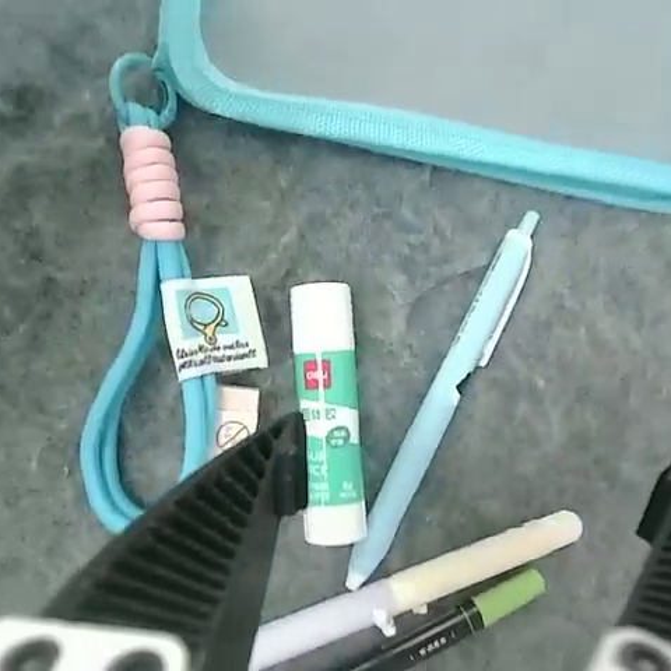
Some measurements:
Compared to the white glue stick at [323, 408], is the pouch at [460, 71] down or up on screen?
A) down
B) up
B
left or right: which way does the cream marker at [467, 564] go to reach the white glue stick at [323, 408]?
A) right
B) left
B
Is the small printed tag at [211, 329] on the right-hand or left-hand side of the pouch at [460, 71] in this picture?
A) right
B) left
B
